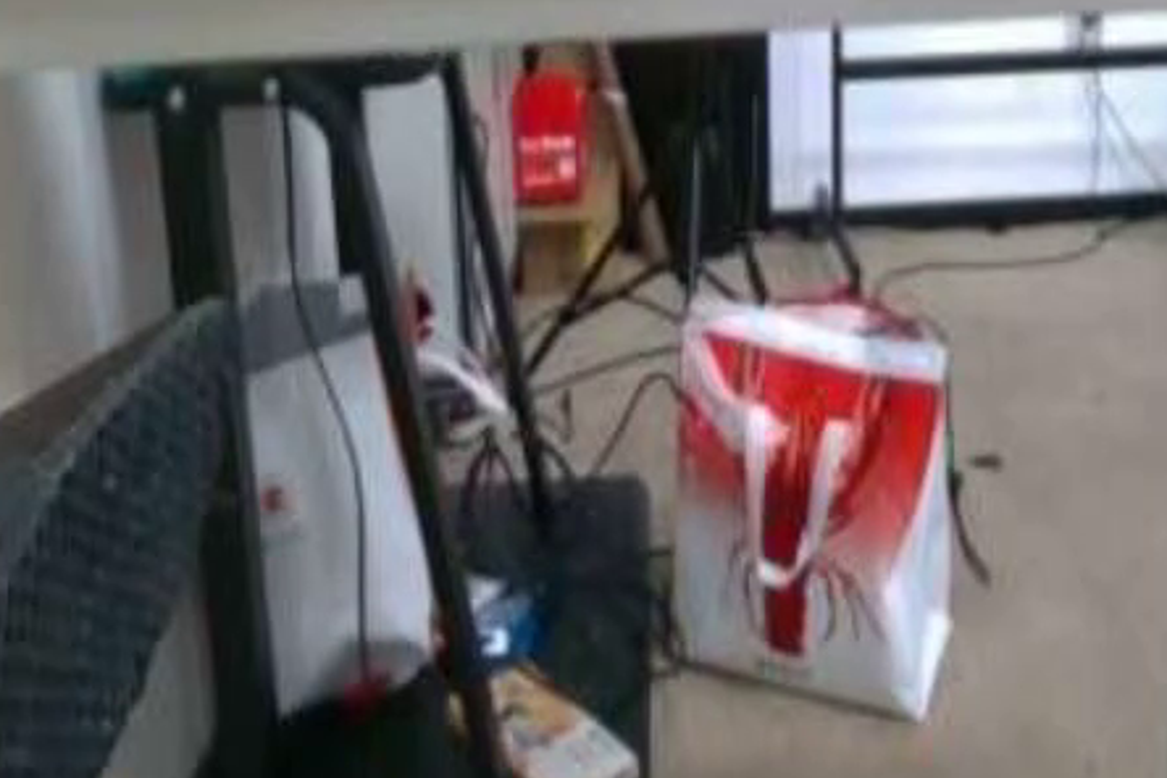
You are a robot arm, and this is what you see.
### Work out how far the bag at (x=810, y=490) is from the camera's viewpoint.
132.8cm

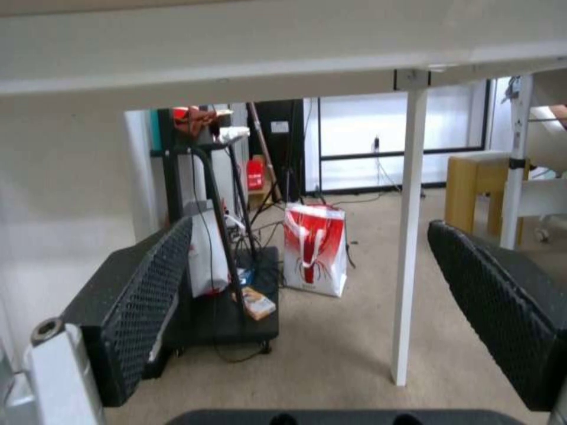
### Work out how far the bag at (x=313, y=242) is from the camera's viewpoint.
131.8cm

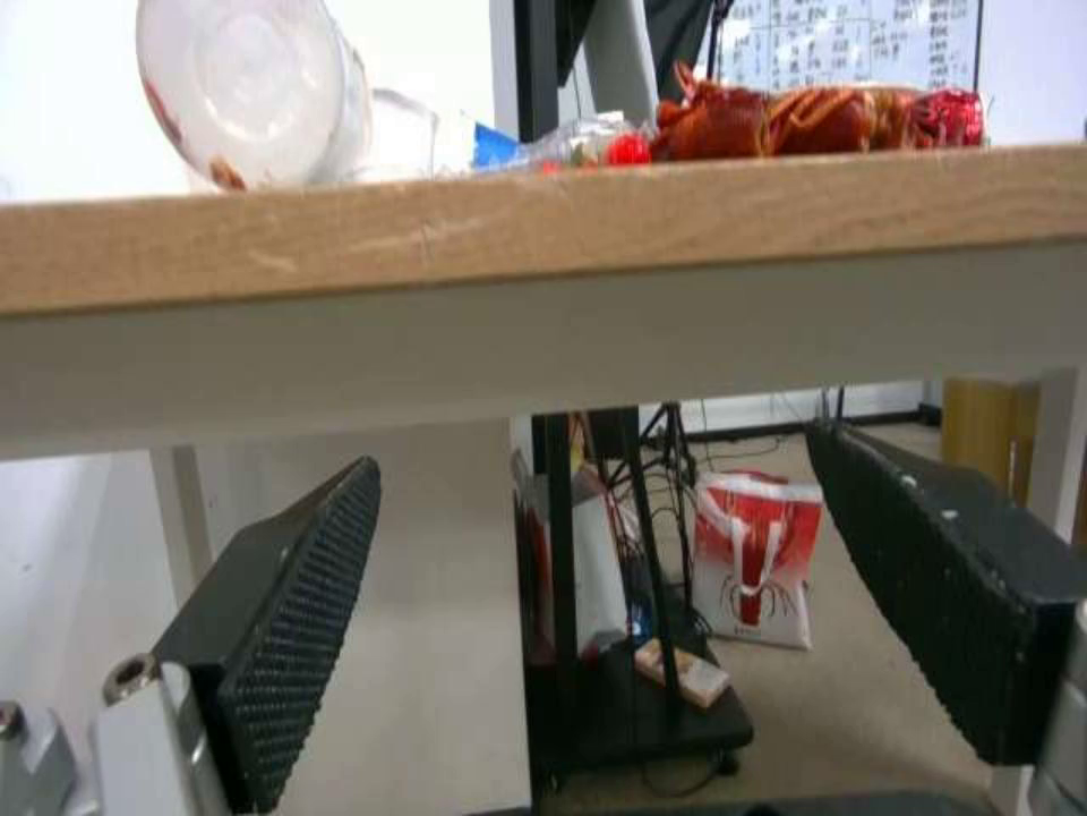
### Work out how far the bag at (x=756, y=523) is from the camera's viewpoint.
134.3cm

